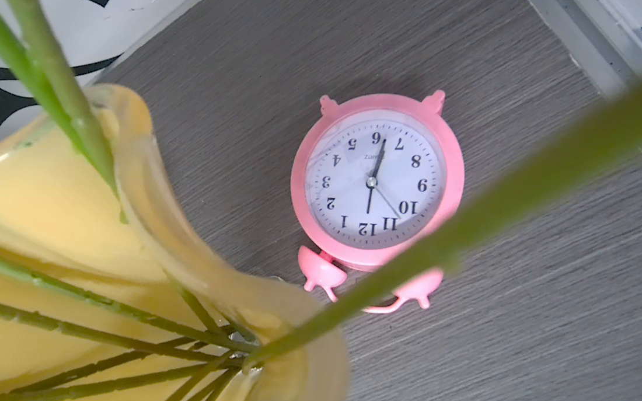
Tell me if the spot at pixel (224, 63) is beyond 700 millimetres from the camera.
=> no
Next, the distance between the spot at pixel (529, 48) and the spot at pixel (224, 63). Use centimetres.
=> 22.8 centimetres
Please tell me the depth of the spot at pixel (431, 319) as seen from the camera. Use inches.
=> 10.9 inches
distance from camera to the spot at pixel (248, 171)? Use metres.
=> 0.326 metres
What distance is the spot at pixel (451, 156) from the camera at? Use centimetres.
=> 25.7 centimetres
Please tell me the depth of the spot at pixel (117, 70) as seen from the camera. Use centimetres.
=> 37.5 centimetres
